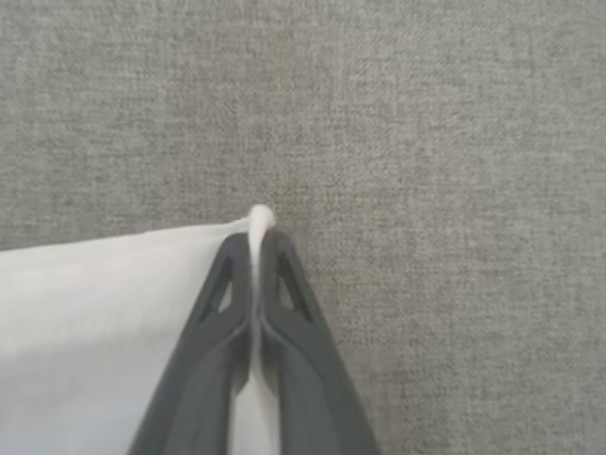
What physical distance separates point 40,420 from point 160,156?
58 millimetres

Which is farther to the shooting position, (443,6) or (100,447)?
(443,6)

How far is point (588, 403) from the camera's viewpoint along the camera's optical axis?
111 millimetres

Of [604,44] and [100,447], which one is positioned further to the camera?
[604,44]

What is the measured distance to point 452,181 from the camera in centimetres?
11.0

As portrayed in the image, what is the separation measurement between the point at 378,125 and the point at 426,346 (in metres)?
0.049

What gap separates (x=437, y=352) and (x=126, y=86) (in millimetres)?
87

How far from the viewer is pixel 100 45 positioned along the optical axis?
0.102 meters

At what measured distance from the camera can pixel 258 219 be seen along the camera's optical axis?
99 millimetres

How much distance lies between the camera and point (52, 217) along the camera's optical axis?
3.81 inches

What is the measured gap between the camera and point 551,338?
0.110m

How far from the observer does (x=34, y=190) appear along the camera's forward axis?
0.317 ft

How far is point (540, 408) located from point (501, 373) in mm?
12

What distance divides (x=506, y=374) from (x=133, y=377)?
0.259 ft

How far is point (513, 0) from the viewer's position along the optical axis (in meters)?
0.118

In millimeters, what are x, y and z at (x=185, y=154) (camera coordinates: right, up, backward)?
(-25, 16, -102)

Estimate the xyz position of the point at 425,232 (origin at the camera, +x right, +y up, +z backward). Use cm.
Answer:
(2.7, -0.1, -10.8)

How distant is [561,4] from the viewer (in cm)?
12.0

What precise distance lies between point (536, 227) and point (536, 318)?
0.067ft

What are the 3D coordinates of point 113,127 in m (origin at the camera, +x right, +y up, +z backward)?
(-0.040, 0.021, -0.100)
